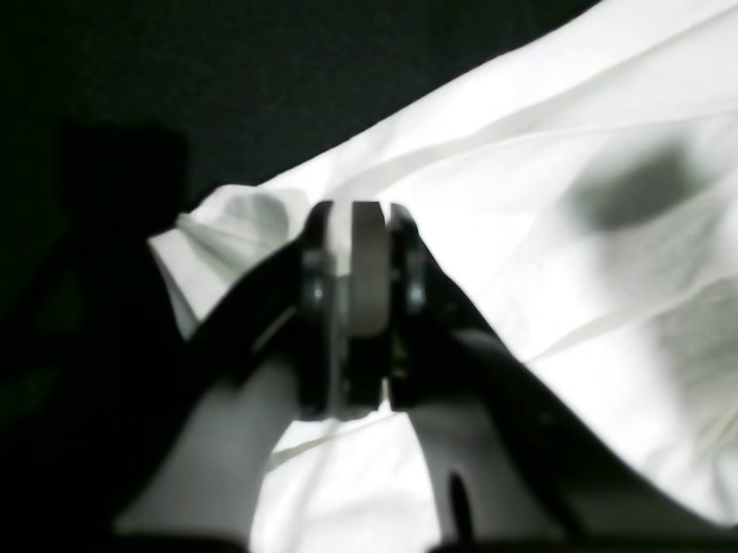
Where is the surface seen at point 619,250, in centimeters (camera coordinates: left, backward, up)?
(-10.3, -20.2, 1.1)

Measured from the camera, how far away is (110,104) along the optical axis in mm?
173

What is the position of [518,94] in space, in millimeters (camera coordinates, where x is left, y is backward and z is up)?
(-60, -194, 73)

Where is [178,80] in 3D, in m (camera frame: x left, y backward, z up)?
(0.070, -0.176, 0.072)

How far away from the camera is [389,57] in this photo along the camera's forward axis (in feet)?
0.615

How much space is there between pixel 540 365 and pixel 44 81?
21.6 centimetres

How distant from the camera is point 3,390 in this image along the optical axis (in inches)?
6.72

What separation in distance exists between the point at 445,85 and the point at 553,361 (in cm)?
11.9

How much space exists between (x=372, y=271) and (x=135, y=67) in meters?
0.142

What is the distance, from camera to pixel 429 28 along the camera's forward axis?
189 mm

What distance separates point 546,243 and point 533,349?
0.043 m

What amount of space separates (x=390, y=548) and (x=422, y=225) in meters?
0.127

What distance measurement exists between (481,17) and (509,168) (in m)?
0.061

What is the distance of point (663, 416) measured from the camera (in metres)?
0.205

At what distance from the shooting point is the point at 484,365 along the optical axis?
0.231 feet

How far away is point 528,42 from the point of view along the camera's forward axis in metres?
0.195

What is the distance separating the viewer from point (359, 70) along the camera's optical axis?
186 mm

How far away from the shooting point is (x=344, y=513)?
0.187m
